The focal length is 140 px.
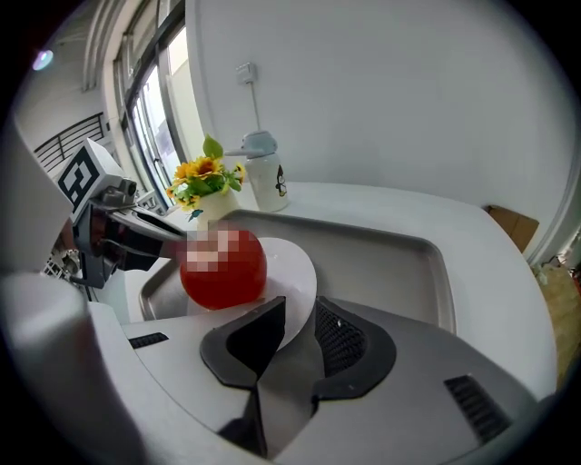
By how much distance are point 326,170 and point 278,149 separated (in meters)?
0.23

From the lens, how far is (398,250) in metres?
0.15

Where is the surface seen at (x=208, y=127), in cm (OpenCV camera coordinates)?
(-47.3, -56.5, 56.3)

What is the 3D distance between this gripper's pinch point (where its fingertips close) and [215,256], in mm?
72

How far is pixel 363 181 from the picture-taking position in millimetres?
492

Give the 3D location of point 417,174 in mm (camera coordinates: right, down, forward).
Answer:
(451, -212, 390)

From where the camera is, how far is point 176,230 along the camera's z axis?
0.518 feet

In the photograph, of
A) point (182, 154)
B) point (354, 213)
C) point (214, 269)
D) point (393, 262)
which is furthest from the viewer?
point (182, 154)

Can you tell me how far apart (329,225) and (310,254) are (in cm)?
5.7

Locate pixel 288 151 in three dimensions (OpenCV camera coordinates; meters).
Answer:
(-0.033, -0.345, 0.538)

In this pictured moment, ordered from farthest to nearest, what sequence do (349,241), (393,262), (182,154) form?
1. (182,154)
2. (349,241)
3. (393,262)

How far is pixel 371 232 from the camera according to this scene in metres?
0.17

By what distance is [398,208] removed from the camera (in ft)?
0.86

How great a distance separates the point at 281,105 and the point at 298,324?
2.163ft

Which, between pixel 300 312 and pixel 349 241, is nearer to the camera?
pixel 300 312

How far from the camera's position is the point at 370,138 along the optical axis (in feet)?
1.29

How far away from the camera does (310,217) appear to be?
0.926ft

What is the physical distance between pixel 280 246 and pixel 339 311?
0.384ft

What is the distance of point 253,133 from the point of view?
0.24 metres

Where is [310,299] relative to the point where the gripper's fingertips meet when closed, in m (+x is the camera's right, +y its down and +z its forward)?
(0.021, 0.008, 0.010)

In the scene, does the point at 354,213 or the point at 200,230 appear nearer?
the point at 354,213

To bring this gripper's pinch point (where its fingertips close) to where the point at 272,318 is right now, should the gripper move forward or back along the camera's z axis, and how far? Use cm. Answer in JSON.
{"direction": "back", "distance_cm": 2.2}

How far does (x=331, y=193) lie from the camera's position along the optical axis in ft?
1.21

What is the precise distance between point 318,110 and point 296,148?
0.562 ft

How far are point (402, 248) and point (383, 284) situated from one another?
6.7 centimetres

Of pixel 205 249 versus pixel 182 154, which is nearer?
pixel 205 249

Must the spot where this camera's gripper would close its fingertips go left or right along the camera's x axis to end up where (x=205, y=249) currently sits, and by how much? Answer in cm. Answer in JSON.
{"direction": "left", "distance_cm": 7.0}
